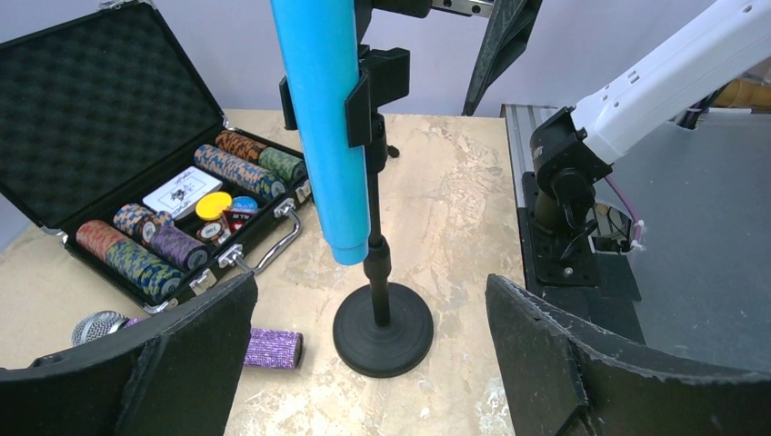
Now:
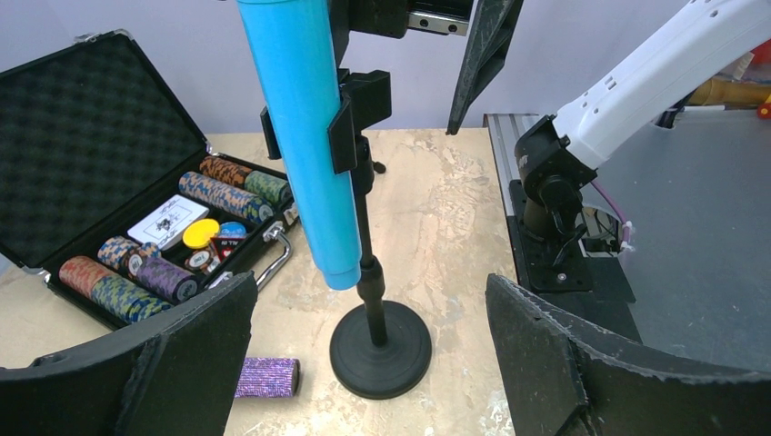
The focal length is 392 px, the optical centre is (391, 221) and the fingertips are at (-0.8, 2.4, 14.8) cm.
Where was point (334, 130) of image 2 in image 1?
[351, 103]
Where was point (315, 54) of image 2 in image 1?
[336, 27]
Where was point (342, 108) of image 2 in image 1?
[360, 82]
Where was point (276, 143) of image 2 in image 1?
[293, 113]
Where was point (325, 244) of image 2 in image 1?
[335, 219]
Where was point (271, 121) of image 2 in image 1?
[289, 91]
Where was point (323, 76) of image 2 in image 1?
[343, 49]
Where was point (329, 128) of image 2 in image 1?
[346, 101]
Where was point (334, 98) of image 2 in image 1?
[353, 72]
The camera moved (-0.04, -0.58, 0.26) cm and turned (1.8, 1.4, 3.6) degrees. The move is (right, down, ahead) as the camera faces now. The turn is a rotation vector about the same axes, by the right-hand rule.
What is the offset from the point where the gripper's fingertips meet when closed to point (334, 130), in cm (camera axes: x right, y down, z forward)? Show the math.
Same point in image 1: (351, 103)
Lens distortion: small
With the camera's turn undone = (351, 103) rotated by (-1.8, -1.4, -3.6) degrees = (335, 119)
Shift in y = 119 - 130 = -11 px
Pixels from centre = 119 - 221 = -102 px
Depth = (focal length · move down - pixels from centre · move ahead) / shift = (392 · (-0.58) - (-102) · 0.26) / (-11) = (-227.36 - (-26.52)) / (-11) = -200.84 / (-11) = 18.3 cm
Right of the camera = (x - centre x) · depth / focal length = (334 - 391) · 18.3 / 392 = -2.7 cm
Down from the camera = (y - centre y) · depth / focal length = (130 - 221) · 18.3 / 392 = -4.2 cm
From the fingertips = (right, down, depth) - fingertips = (-2.7, -4.2, 18.3) - (-0.8, 2.4, 14.8) = (-1.9, -6.6, 3.5) cm
Between the fingers? no
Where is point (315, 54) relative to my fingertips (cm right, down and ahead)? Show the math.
Same point in image 1: (336, 27)
Lens distortion: small
With the camera's turn undone = (336, 27) rotated by (-1.8, -1.4, -3.6) degrees = (316, 45)
Shift in y = 45 - 54 = -9 px, too small to triangulate
Depth by eye ≈ 15.8 cm
Right of the camera = (x - centre x) · depth / focal length = (315 - 391) · 15.8 / 392 = -3.1 cm
Down from the camera = (y - centre y) · depth / focal length = (54 - 221) · 15.8 / 392 = -6.7 cm
From the fingertips = (right, down, depth) - fingertips = (-3.1, -6.7, 15.8) - (-0.8, 2.4, 14.8) = (-2.3, -9.1, 1.0) cm
Between the fingers? no
